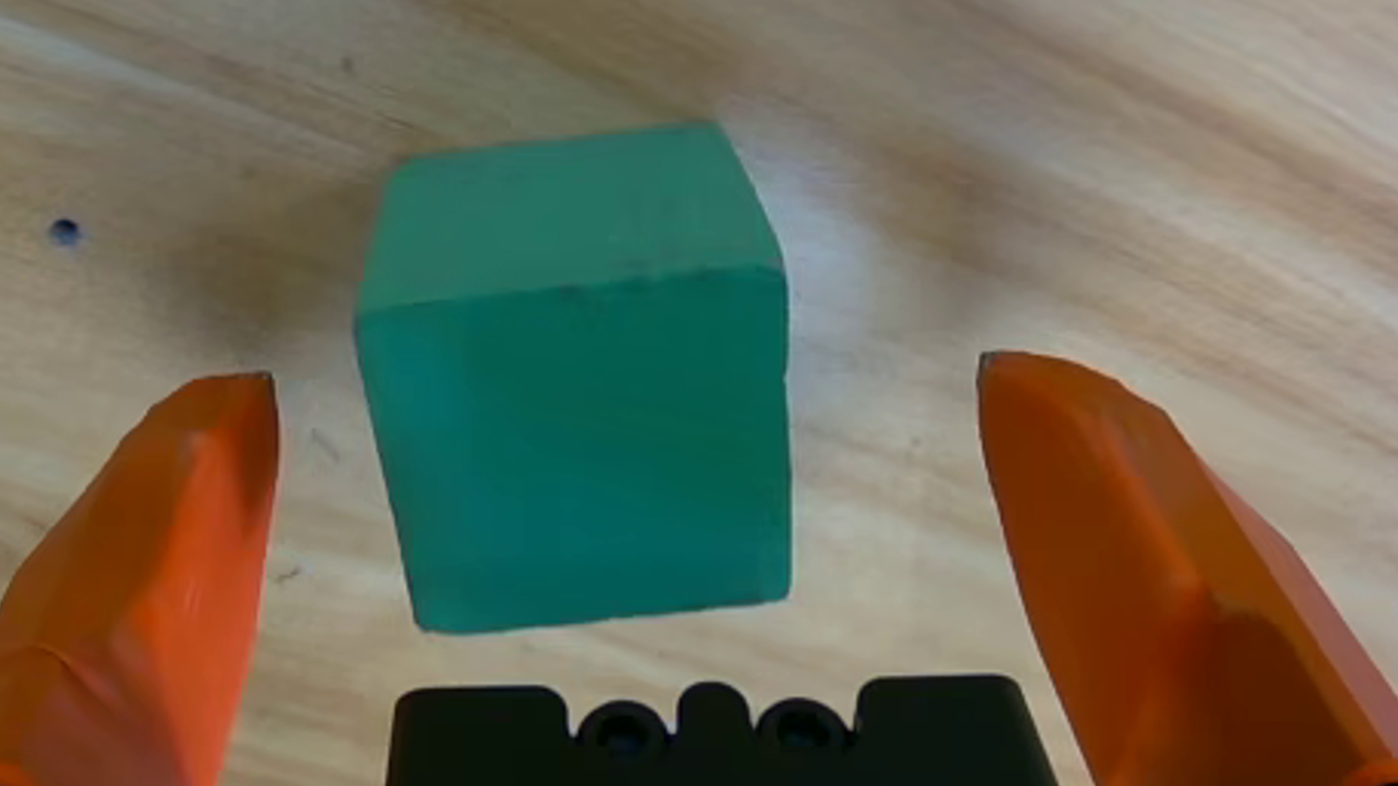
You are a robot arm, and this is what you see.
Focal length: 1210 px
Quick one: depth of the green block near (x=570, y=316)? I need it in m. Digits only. 0.111
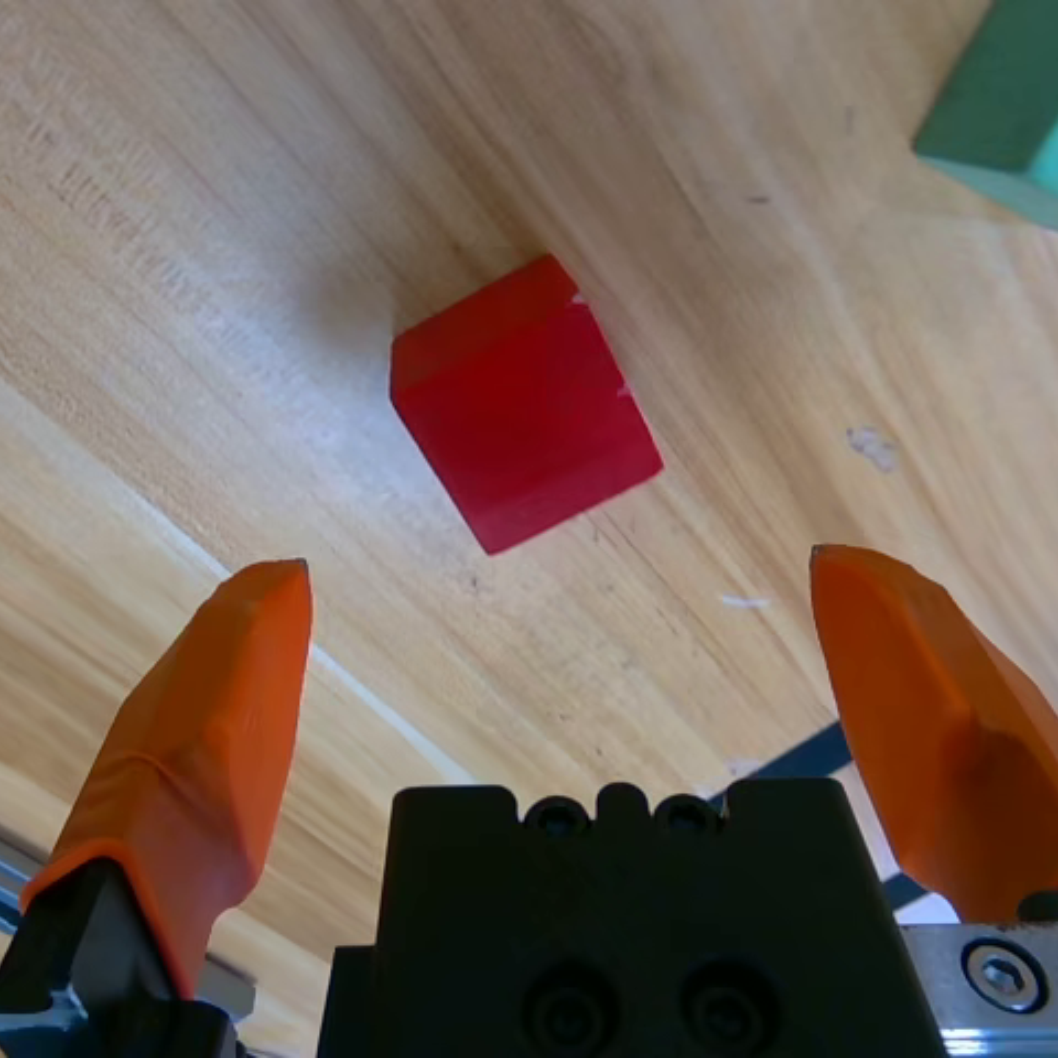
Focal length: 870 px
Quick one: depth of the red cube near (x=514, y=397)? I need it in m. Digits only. 0.159
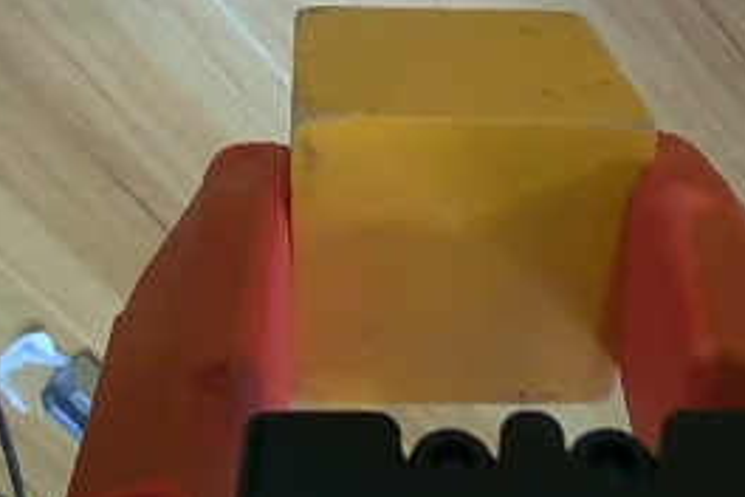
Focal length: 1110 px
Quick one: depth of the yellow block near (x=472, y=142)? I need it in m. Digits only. 0.125
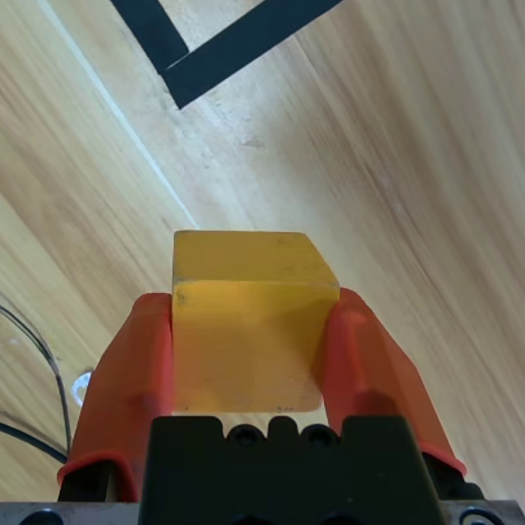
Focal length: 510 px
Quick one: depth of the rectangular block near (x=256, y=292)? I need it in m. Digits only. 0.125
